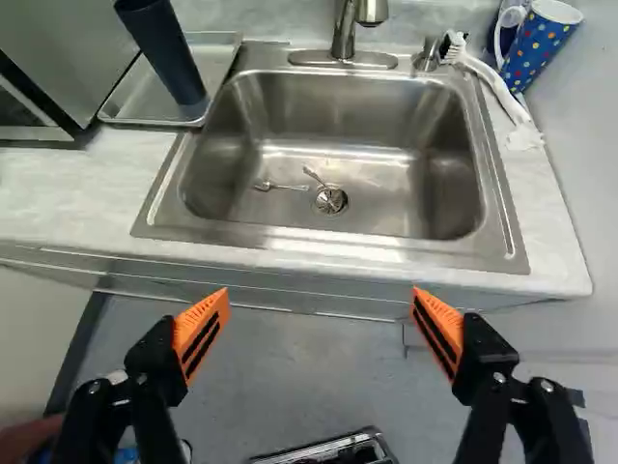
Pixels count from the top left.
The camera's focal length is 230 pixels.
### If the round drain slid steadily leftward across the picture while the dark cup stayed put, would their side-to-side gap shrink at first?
yes

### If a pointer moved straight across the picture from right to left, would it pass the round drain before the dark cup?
yes

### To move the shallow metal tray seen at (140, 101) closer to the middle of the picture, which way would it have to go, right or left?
right

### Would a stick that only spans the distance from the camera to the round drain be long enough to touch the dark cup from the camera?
yes

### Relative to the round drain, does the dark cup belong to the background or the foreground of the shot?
the foreground

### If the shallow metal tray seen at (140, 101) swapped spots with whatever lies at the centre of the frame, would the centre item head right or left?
left

